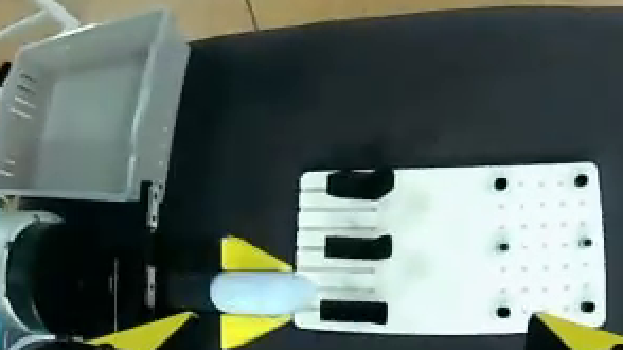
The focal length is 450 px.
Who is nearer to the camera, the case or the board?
The nearer one is the case.

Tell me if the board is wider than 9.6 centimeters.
Yes.

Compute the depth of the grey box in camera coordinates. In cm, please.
It's roughly 56.5 centimeters from the lens.

